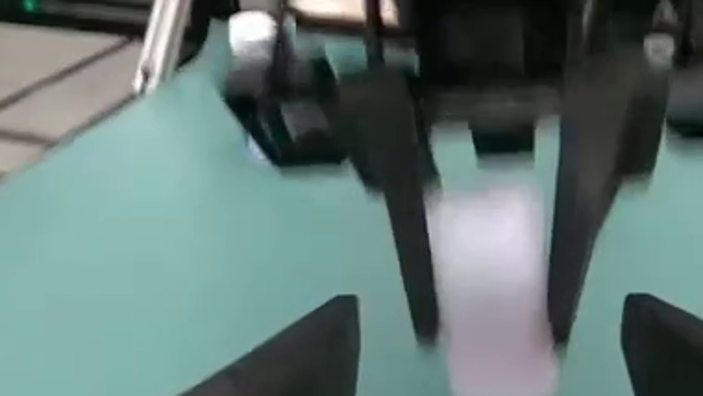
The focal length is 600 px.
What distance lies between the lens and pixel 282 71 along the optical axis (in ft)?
0.635

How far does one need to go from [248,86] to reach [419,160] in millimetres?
64

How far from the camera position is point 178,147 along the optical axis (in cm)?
41.2

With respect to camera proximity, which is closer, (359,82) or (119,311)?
(359,82)

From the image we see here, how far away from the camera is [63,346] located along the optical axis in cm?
26.9

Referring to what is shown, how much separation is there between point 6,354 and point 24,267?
5.7cm

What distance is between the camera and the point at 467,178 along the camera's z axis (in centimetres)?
38.1

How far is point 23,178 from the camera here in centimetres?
38.0

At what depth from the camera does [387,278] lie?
301 mm

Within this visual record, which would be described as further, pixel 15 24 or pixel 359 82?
pixel 15 24

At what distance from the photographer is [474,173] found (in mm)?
389

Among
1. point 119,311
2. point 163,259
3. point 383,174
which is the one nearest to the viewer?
point 383,174

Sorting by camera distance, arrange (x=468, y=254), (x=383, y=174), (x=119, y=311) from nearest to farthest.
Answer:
1. (x=468, y=254)
2. (x=383, y=174)
3. (x=119, y=311)

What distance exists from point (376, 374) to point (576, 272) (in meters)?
0.131

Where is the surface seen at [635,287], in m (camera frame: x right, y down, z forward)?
(0.145, 0.046, 0.288)

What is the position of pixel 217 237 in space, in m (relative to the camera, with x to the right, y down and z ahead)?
(-0.070, 0.022, 0.332)

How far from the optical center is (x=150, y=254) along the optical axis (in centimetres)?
32.1

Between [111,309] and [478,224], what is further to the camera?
[111,309]

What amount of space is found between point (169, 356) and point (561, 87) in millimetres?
195

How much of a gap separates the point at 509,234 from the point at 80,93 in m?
2.680

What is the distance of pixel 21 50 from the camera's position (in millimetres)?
2913

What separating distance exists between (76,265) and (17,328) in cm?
4.4

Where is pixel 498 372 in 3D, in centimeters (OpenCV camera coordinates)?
(3.7, 4.4, 14.7)
